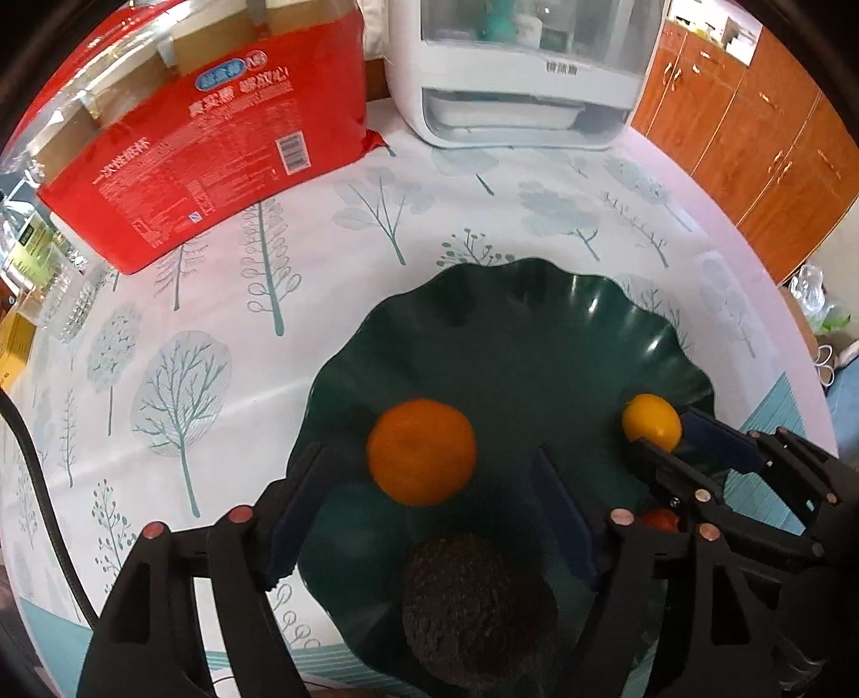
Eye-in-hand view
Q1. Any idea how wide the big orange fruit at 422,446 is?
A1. Approximately 5 cm

